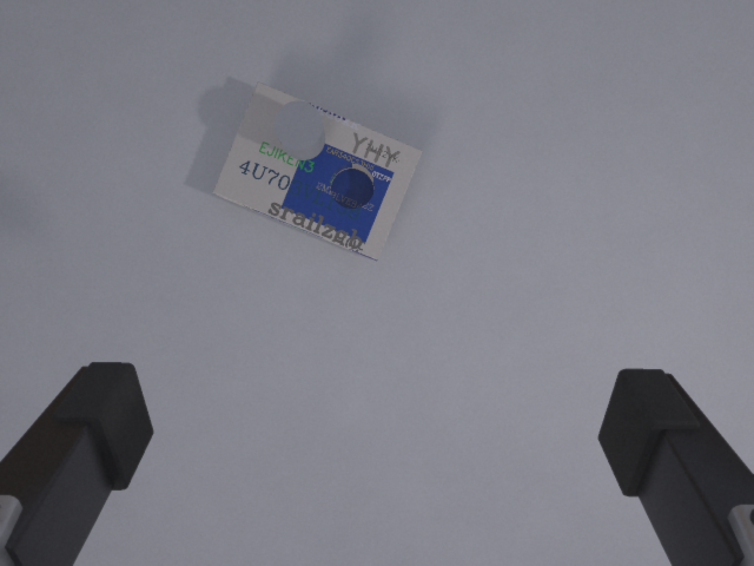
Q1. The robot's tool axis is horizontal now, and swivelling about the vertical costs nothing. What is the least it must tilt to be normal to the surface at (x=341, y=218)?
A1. 90°

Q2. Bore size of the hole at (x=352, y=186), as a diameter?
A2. 22 millimeters

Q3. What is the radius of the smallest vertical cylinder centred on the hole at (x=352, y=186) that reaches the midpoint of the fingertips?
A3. 70 millimeters

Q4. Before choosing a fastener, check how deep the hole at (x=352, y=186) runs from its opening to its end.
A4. 12 millimeters

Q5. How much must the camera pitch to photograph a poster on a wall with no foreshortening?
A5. 87°

